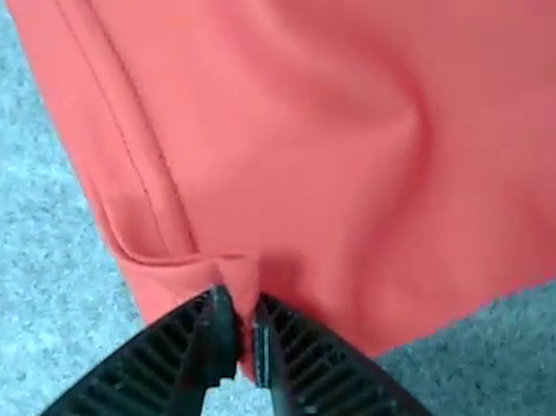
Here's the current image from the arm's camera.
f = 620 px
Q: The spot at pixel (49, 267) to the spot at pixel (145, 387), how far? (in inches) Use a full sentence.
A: The spot at pixel (49, 267) and the spot at pixel (145, 387) sit about 4.1 in from each other.
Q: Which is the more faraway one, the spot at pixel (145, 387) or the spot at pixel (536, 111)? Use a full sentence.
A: Of the pair the spot at pixel (145, 387) and the spot at pixel (536, 111), the one farther out is the spot at pixel (536, 111).
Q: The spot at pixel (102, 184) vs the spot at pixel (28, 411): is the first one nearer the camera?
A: yes
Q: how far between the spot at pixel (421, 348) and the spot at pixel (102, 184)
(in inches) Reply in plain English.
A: Straight-line distance, the spot at pixel (421, 348) to the spot at pixel (102, 184): 4.0 in.
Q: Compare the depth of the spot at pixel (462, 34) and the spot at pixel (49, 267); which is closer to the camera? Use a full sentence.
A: Between the spot at pixel (49, 267) and the spot at pixel (462, 34), the nearer to the camera turns out to be the spot at pixel (462, 34).
